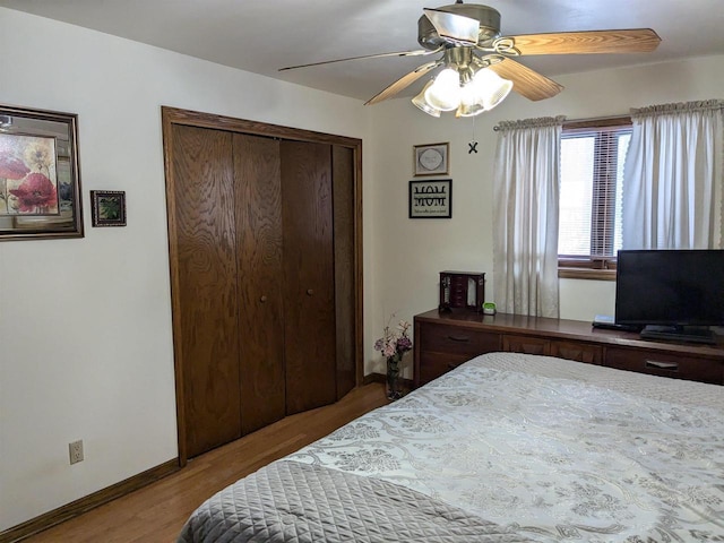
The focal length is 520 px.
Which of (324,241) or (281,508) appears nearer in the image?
(281,508)

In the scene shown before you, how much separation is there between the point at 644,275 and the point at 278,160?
8.05ft

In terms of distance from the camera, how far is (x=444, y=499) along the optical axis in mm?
1391

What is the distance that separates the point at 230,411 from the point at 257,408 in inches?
9.7

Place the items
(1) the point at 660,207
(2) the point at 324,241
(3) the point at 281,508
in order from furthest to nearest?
(2) the point at 324,241
(1) the point at 660,207
(3) the point at 281,508

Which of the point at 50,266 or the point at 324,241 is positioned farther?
the point at 324,241

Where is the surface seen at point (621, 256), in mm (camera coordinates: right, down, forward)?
(1548, -91, 3072)

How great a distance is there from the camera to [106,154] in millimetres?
2650

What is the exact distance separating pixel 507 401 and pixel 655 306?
4.97 feet

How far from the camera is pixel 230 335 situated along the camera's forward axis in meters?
3.35

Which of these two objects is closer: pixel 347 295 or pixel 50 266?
pixel 50 266

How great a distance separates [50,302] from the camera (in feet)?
8.06

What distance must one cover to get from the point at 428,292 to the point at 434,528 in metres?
3.02

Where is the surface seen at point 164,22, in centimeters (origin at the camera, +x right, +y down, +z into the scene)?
(-93, -117, 243)

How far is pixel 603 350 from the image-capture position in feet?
9.93

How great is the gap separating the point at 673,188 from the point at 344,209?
229 centimetres

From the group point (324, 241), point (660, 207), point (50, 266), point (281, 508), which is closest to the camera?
point (281, 508)

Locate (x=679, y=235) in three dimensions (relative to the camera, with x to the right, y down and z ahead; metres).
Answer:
(1.95, -0.22, 3.17)

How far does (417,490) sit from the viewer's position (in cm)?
143

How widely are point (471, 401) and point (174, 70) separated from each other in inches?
93.8

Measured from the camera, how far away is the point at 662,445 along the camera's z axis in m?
1.71

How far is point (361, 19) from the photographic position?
2391 mm

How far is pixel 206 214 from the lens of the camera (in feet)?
10.4
